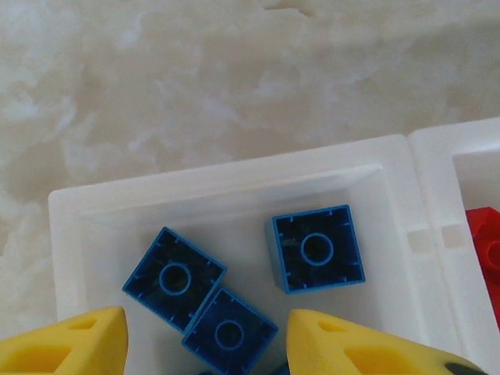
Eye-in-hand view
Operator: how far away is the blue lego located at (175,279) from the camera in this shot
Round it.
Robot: 15 cm.
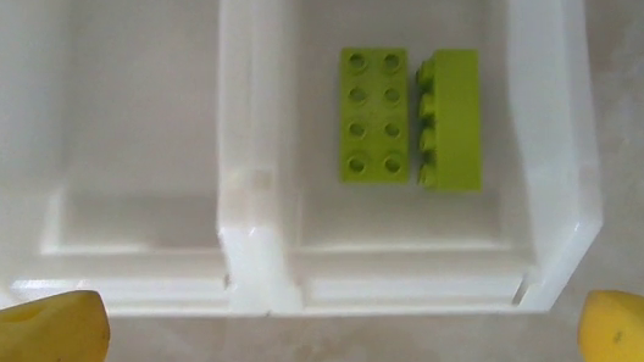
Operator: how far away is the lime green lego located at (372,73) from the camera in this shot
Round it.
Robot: 22 cm.
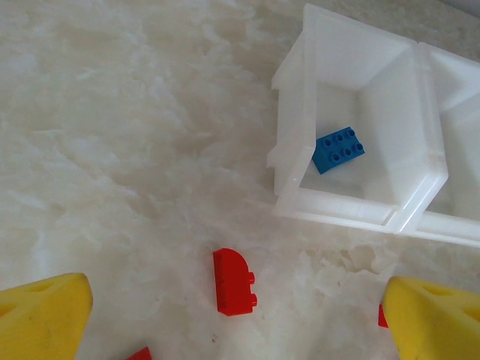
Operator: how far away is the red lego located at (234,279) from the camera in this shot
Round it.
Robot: 22 cm.
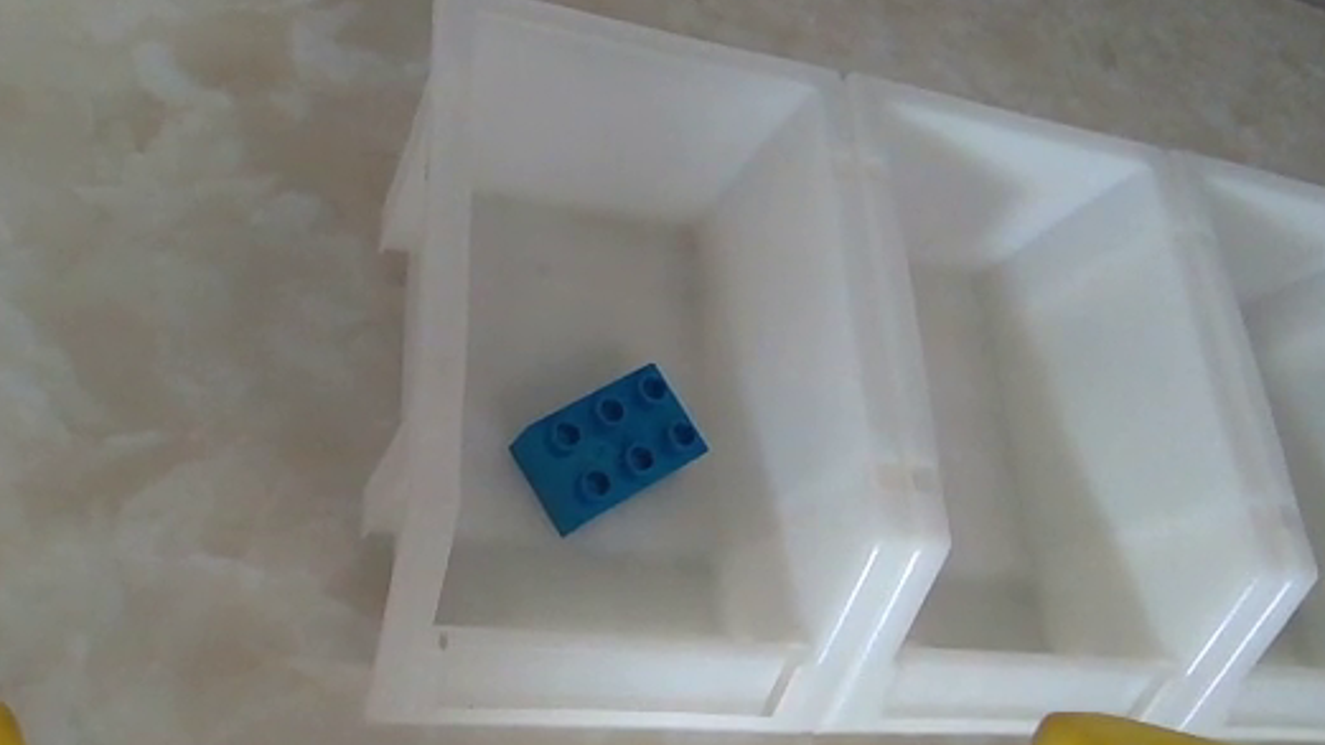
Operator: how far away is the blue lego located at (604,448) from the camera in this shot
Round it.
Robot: 29 cm.
